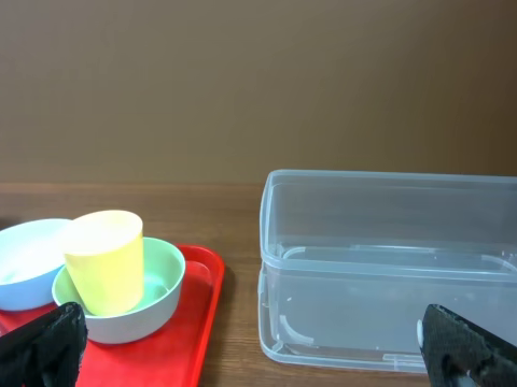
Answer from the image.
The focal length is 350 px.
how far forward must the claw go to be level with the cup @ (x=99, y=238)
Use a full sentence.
The cup @ (x=99, y=238) lies ahead of the gripper tips, along the gripper axis, by 0.192 metres.
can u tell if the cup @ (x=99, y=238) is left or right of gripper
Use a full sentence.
For alignment with the cup @ (x=99, y=238), the direction of travel is left.
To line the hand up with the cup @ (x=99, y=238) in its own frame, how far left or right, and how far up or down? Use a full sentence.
Aligning the claw with the cup @ (x=99, y=238) in the gripper's frame takes 0.138 metres to the left and 0.094 metres down.
